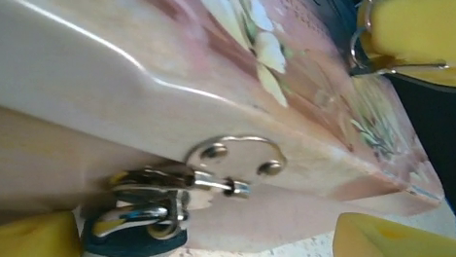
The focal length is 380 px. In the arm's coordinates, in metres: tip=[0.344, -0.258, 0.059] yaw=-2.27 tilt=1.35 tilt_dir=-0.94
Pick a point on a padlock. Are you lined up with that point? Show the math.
Padlock: at (134, 232)
Where the gripper would land if lowered straight down: (205, 232)
Offset right in the image ~ -0.017 m
Offset up in the image ~ -0.004 m
Image right, in the arm's axes = (cos(yaw), sin(yaw)) = (cos(-2.27), sin(-2.27)) = (-0.644, -0.765)
Image up, in the arm's axes = (-sin(yaw), cos(yaw)) = (0.765, -0.644)
Move = offset right * image right + offset up * image up = -0.017 * (-0.644, -0.765) + (-0.004) * (0.765, -0.644) = (0.008, 0.016) m
Target = tip + move = (0.344, -0.258) + (0.008, 0.016) = (0.352, -0.242) m
Distance to move = sqrt(0.008**2 + 0.016**2) = 0.018 m
Lined up (within 0.02 m)? 0.018 < 0.02, so yes
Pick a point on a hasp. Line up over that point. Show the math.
Hasp: at (237, 152)
Where the gripper would land if lowered straight down: (205, 232)
Offset right in the image ~ -0.022 m (as if seen from straight overhead; perspective puts the point's pixel right of the landing spot)
Offset up in the image ~ -0.002 m
Image right, in the arm's axes = (cos(yaw), sin(yaw)) = (cos(-2.27), sin(-2.27)) = (-0.644, -0.765)
Image up, in the arm's axes = (-sin(yaw), cos(yaw)) = (0.765, -0.644)
Move = offset right * image right + offset up * image up = -0.022 * (-0.644, -0.765) + (-0.002) * (0.765, -0.644) = (0.013, 0.018) m
Target = tip + move = (0.344, -0.258) + (0.013, 0.018) = (0.357, -0.240) m
Distance to move = sqrt(0.013**2 + 0.018**2) = 0.022 m
Lined up before moving (within 0.02 m)? 0.022 >= 0.02, so no
